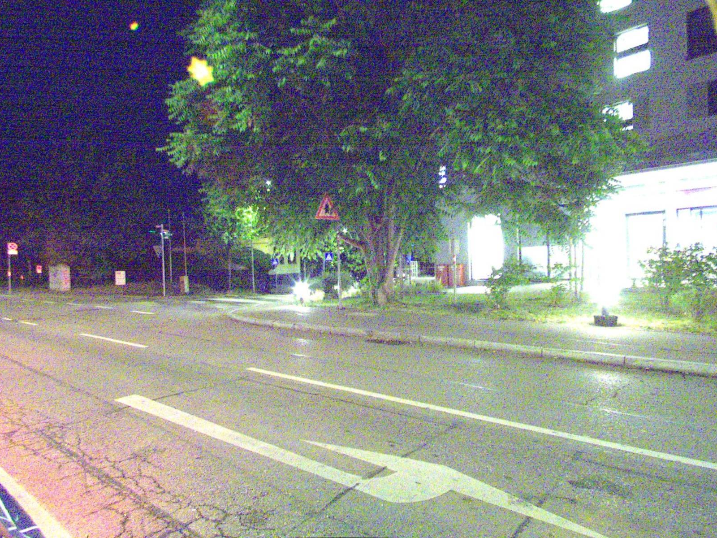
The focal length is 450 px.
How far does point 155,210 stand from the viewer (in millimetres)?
31800

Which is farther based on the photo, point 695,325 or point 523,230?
point 523,230

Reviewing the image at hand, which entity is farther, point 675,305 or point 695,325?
point 675,305

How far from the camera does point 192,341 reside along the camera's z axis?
8.64 m

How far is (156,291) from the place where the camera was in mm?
31191

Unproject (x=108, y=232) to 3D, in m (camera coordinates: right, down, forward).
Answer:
(-16.24, -2.31, 28.67)

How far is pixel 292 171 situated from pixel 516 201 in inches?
231

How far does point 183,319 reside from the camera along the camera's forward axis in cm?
1305

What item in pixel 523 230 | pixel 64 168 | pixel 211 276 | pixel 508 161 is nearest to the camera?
pixel 508 161

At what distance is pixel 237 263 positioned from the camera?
38050 millimetres

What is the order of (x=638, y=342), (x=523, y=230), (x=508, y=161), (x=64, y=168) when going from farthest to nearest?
(x=64, y=168), (x=523, y=230), (x=508, y=161), (x=638, y=342)

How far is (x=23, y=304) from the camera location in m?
20.0

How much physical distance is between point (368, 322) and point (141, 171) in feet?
87.3

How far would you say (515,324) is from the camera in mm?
8946

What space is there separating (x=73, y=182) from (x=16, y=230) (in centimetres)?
1277

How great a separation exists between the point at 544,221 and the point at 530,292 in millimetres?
7167

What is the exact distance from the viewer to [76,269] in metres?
29.5

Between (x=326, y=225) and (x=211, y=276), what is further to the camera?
(x=211, y=276)

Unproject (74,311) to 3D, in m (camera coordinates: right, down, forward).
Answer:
(-10.26, 1.51, 15.89)

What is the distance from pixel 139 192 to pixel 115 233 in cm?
407

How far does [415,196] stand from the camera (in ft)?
34.3

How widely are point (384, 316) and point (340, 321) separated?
43.2 inches

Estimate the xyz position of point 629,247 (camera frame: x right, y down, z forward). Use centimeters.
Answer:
(1140, -88, 1909)
